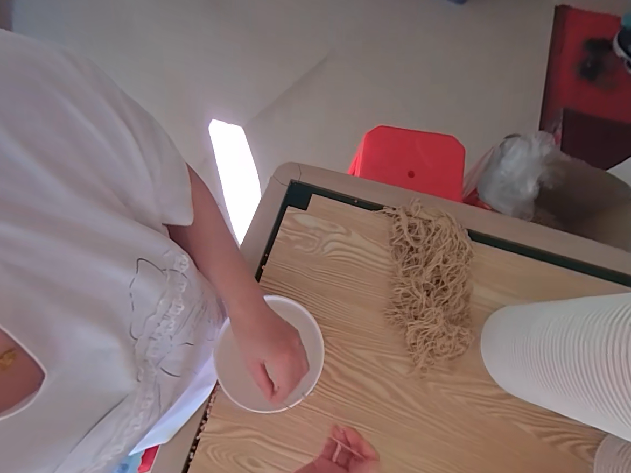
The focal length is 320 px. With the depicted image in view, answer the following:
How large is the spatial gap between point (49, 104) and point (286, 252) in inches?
19.11

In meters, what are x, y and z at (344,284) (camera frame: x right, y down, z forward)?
(0.058, 0.095, 0.637)

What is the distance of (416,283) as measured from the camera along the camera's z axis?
0.585 meters

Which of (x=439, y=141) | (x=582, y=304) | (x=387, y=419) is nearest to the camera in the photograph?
(x=582, y=304)

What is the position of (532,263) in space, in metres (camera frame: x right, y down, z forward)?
(0.425, 0.052, 0.626)

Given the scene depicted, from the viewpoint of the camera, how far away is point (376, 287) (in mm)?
628

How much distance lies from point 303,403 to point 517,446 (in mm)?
370

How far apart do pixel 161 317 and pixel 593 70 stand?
7.227 feet

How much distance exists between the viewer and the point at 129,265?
0.273m

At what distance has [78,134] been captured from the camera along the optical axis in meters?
0.210

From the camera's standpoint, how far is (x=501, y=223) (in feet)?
2.224

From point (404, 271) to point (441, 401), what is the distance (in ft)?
0.782

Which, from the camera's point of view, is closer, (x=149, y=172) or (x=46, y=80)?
(x=46, y=80)

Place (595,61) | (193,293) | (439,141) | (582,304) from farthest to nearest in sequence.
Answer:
(595,61), (439,141), (582,304), (193,293)

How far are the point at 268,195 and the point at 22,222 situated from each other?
1.730 feet

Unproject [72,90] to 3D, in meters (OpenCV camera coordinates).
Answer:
(-0.155, -0.093, 0.206)

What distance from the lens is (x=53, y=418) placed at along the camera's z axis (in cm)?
23.0

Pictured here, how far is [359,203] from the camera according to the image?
0.684 meters

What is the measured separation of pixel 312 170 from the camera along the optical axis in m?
0.701

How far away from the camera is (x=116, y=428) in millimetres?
274

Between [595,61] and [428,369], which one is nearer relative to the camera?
[428,369]

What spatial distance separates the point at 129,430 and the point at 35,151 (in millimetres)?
249

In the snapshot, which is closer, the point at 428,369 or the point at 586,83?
the point at 428,369
